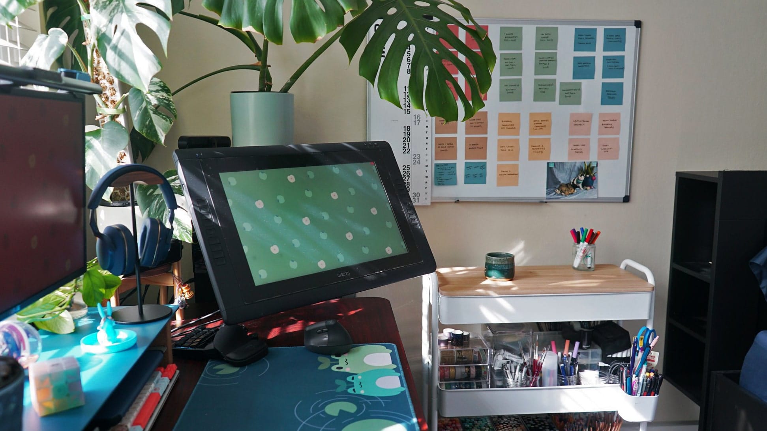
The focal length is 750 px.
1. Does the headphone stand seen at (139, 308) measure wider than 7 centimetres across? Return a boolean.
True
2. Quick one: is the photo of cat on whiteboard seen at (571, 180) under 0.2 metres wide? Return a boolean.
True
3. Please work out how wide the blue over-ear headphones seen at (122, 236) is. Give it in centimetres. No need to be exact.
My estimate is 15 centimetres.
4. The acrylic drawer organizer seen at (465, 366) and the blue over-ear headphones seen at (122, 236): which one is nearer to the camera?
That's the blue over-ear headphones.
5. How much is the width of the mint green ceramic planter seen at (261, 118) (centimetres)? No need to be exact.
16 centimetres or so.
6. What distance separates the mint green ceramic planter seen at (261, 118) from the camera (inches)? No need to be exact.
Close to 76 inches.
